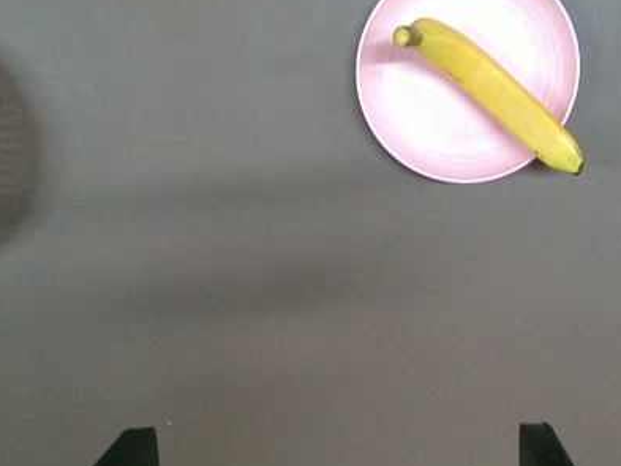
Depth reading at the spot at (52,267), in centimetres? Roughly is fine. 65 cm
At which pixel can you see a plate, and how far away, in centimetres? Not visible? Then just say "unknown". (416,114), 55 cm
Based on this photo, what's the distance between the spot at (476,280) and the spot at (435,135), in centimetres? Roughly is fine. 15 cm
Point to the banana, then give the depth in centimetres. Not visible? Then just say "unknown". (489,93), 50 cm
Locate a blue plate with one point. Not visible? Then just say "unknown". unknown
